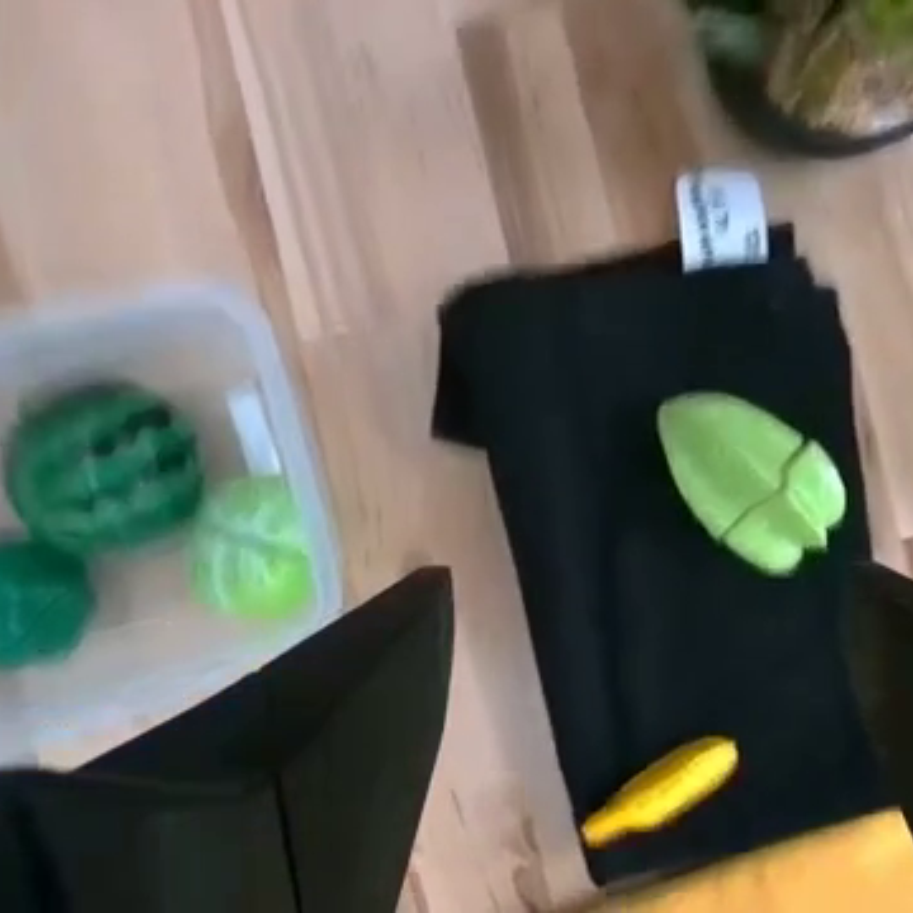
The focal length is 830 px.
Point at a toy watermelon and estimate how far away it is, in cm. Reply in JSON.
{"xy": [100, 472], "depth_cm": 25.5}
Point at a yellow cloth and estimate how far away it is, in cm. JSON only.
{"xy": [850, 866], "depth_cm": 32.7}
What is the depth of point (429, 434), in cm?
32.3
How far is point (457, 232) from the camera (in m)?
0.33
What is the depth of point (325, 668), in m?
0.07
